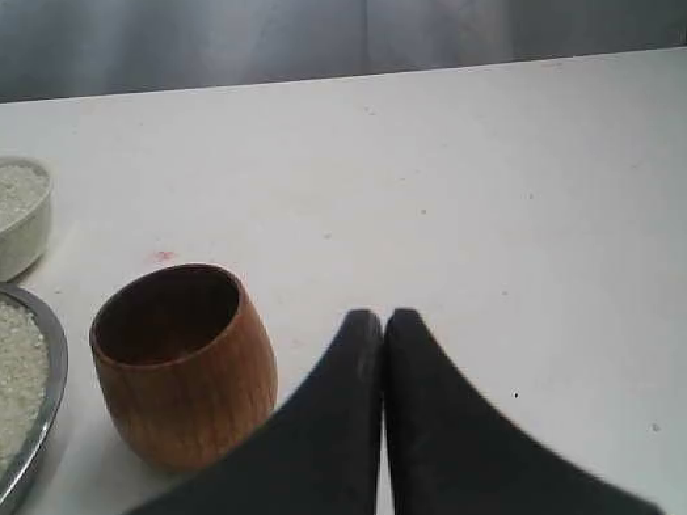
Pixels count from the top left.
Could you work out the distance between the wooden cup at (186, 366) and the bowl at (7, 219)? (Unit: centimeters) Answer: 22.3 centimeters
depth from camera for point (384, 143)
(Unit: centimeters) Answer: 53.6 centimeters
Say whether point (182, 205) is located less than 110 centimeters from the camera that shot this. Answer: yes
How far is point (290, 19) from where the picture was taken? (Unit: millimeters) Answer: 839 millimeters
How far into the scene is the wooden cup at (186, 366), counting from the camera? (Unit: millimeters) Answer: 265 millimeters
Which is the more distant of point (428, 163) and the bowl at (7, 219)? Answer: point (428, 163)
